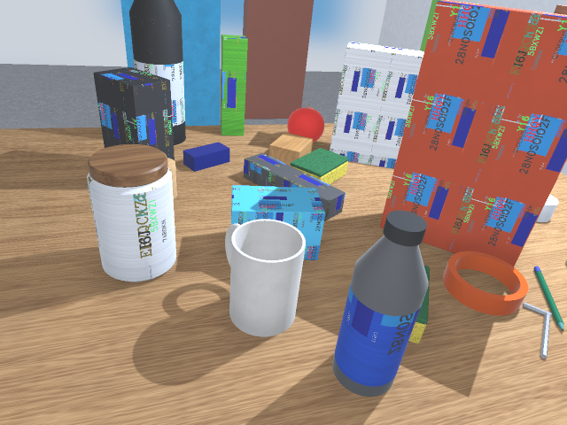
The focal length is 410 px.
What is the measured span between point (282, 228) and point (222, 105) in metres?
0.493

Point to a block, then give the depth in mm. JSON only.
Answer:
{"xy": [290, 148], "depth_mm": 763}

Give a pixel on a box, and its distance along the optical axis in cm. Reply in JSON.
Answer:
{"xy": [135, 109], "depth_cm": 58.2}

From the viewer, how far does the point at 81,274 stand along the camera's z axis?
1.555 feet

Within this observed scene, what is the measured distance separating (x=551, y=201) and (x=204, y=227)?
0.565m

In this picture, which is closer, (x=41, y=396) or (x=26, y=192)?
(x=41, y=396)

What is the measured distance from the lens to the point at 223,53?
2.589 feet

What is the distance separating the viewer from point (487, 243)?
549mm

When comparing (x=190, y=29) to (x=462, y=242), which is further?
(x=190, y=29)

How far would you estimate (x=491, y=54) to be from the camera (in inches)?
17.95

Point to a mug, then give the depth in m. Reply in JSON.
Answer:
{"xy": [261, 280], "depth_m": 0.380}

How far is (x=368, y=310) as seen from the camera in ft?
1.062

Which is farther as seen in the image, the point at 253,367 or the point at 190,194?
the point at 190,194

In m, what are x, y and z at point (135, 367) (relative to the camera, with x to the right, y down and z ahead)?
(-0.137, 0.142, 0.375)

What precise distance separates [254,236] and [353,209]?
0.269 m

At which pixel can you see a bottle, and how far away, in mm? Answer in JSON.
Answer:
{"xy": [382, 307], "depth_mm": 316}

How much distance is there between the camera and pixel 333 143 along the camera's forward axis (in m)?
0.810

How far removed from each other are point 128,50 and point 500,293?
2.463 meters

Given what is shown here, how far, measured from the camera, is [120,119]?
2.017ft

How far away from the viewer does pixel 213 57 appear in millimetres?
2557

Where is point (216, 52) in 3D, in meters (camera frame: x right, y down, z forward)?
(-0.418, -0.999, 2.548)
